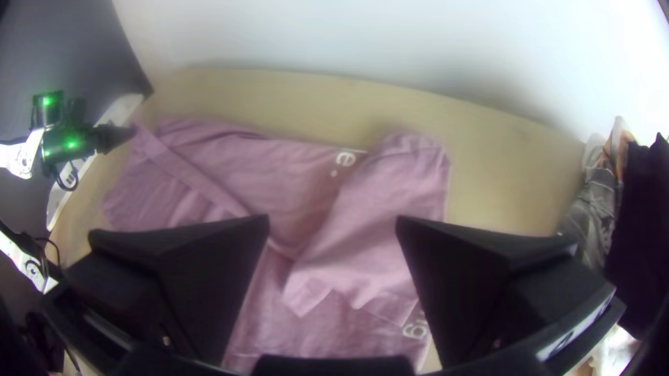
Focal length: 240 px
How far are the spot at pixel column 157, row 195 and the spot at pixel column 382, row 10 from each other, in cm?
About 51.7 centimetres, straight-line.
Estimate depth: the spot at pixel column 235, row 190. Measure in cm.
27.1 centimetres, roughly.
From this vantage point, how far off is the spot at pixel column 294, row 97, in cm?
Close to 39.6 centimetres.
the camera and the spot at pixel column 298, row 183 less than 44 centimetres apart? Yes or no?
yes
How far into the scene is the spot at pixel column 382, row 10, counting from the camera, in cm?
It's 39.8 centimetres away.
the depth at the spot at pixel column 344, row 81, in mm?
I'd estimate 408 millimetres.
